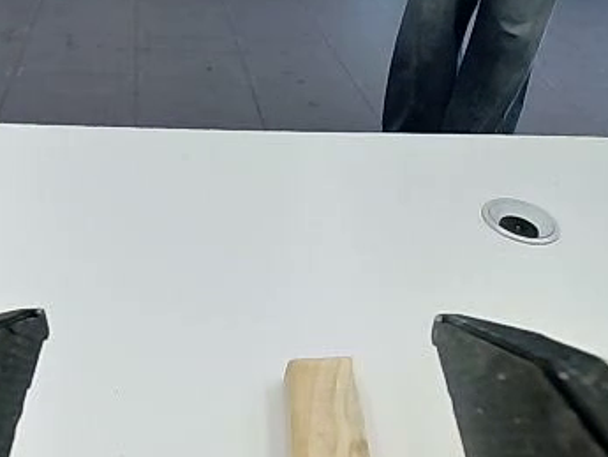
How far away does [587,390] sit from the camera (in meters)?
0.065

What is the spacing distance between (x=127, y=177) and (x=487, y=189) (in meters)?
0.303

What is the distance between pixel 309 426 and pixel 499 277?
0.221 meters

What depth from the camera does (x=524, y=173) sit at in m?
0.511

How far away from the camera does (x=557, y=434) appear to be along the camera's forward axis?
6.6cm

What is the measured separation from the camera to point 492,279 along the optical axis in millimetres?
394

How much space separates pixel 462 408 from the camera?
0.091 metres

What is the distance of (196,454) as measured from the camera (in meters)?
0.243

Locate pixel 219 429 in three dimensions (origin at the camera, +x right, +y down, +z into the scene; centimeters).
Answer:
(-4.3, 10.2, 25.7)

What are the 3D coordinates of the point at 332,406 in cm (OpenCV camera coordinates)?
(1.3, 8.2, 24.0)

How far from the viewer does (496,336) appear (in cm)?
8.3

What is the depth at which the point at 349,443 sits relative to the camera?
22.6cm

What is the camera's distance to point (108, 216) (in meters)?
0.388

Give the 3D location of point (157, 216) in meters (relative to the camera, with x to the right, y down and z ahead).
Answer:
(-0.110, -0.009, 0.396)
